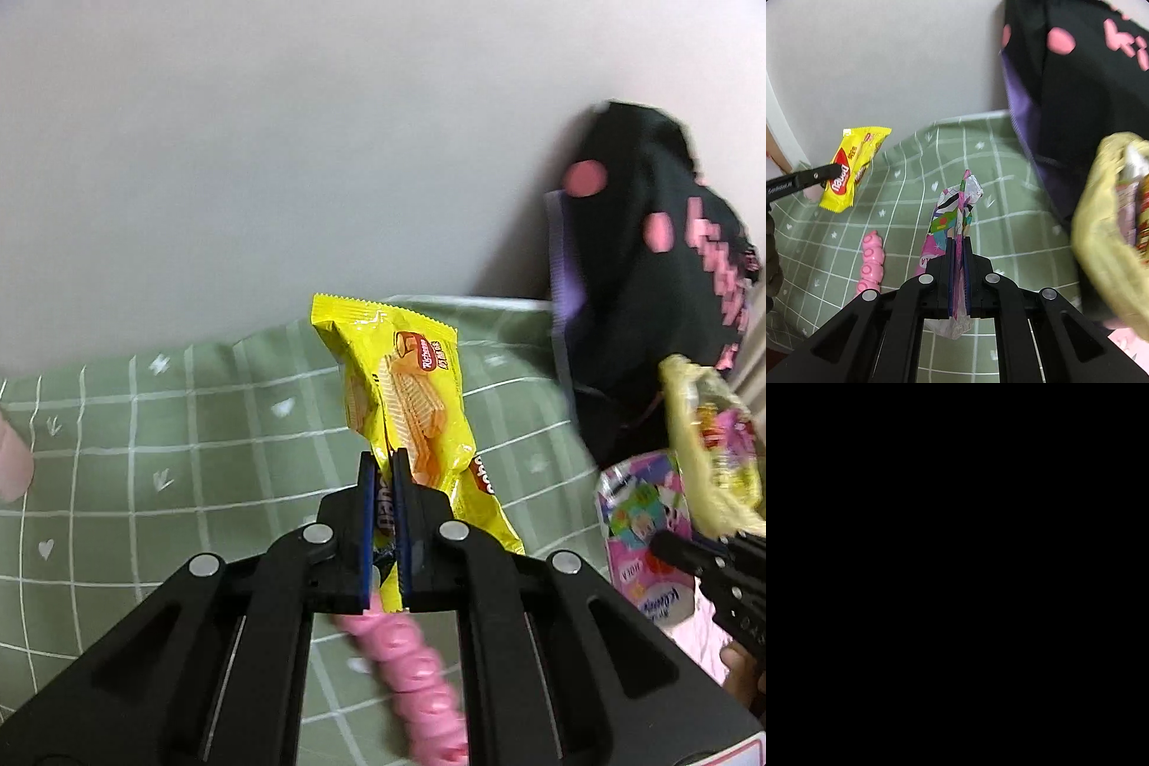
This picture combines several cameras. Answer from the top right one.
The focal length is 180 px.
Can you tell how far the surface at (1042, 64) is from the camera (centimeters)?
16.8 centimeters or so.
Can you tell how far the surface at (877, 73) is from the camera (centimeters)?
25.8 centimeters or so.
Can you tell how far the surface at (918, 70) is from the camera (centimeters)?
25.9 centimeters or so.
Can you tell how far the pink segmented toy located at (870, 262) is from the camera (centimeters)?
20.6 centimeters or so.
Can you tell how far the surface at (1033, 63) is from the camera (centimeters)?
17.5 centimeters or so.
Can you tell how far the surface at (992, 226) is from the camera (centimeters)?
22.8 centimeters or so.
